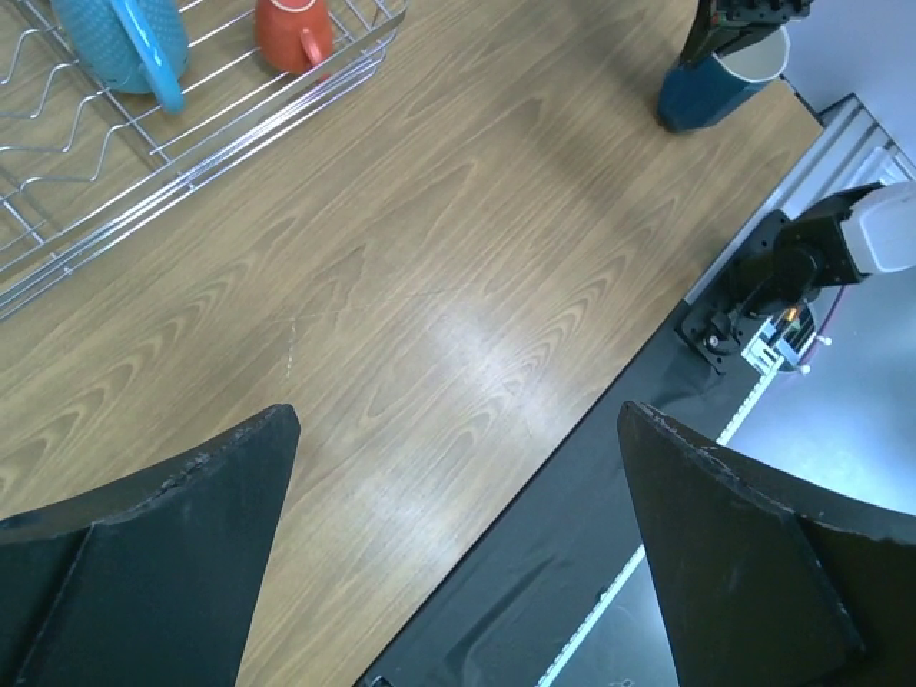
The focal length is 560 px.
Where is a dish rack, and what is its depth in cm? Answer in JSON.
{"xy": [96, 161], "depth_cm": 44.4}
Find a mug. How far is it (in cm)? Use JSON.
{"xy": [129, 42], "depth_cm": 39.0}
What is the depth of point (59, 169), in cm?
43.6
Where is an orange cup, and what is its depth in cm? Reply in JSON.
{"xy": [294, 32], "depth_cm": 43.7}
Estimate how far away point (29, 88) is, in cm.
43.9
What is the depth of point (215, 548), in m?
0.101
